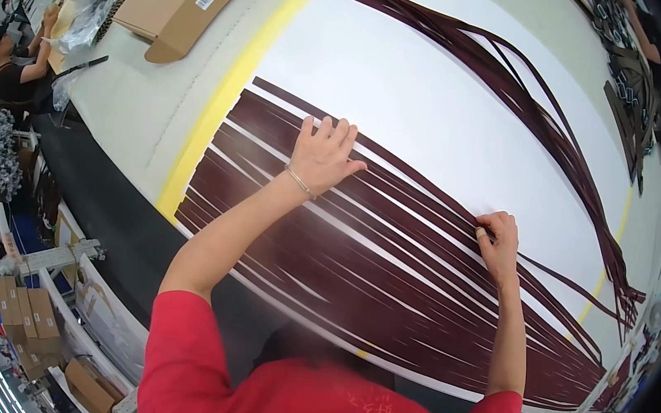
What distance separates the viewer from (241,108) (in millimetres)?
397

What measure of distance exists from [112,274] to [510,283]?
2019mm

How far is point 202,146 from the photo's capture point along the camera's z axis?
1.350ft

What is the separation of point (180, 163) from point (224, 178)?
10.3 cm

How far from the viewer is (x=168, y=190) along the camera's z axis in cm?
42.2

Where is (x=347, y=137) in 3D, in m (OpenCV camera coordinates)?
(0.026, -0.102, 0.368)

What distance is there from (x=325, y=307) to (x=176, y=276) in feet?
0.839

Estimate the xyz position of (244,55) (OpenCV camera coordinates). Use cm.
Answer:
(-15.5, -27.9, 38.8)

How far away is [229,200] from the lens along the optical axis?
426mm

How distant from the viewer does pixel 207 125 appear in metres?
0.406

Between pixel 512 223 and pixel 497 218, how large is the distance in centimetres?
3.3

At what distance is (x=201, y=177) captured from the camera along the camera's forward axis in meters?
0.417

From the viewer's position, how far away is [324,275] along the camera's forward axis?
0.415 meters

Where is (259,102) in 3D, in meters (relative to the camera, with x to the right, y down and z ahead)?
(-0.119, -0.176, 0.394)

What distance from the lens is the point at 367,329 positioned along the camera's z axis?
0.421 meters

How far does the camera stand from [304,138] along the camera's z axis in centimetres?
34.6

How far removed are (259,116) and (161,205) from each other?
0.882 ft

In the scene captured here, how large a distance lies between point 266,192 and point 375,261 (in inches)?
8.27
